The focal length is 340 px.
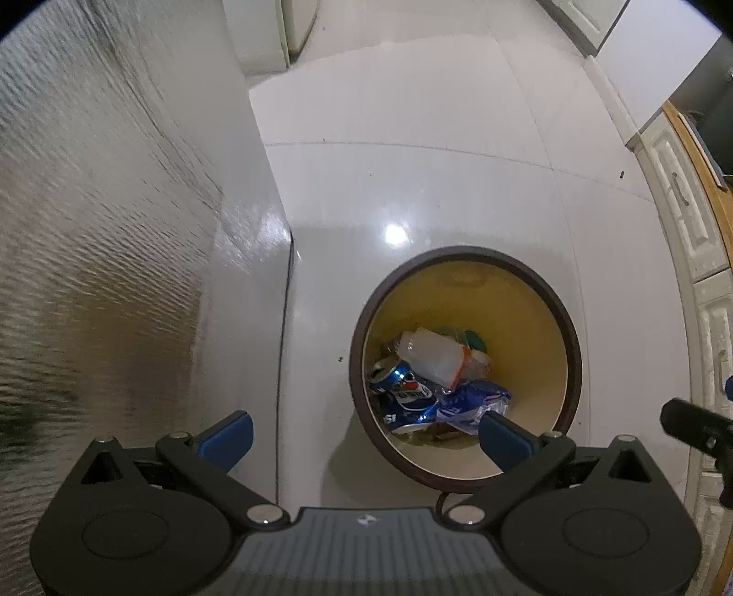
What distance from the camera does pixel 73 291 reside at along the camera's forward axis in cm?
9.5

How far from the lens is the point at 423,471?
0.997ft

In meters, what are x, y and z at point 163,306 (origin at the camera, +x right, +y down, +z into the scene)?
(-0.113, -0.016, 0.167)

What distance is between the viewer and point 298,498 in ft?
1.746

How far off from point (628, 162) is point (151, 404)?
123.9 cm

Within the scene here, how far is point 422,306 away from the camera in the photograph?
1.481ft

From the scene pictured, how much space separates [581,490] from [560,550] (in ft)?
0.071

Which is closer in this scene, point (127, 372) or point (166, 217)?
point (127, 372)

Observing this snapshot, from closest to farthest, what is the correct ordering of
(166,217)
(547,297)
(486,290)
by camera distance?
(166,217), (547,297), (486,290)

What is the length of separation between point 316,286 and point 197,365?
405 millimetres

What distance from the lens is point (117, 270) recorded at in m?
0.122

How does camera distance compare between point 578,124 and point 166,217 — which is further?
point 578,124

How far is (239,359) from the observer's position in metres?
0.319

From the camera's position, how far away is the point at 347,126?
2.247 feet

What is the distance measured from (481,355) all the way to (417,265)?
0.736 ft

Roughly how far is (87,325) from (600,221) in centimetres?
94.0

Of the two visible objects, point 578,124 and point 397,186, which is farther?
point 578,124

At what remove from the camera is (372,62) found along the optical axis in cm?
74.4

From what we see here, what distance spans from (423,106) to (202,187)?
739 mm

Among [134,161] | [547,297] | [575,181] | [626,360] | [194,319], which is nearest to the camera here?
[134,161]

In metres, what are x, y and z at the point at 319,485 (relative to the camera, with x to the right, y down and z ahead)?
(-0.078, 0.255, 0.539)

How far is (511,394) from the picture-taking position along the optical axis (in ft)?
1.480

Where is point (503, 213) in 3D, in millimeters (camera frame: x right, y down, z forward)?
(294, -258, 655)
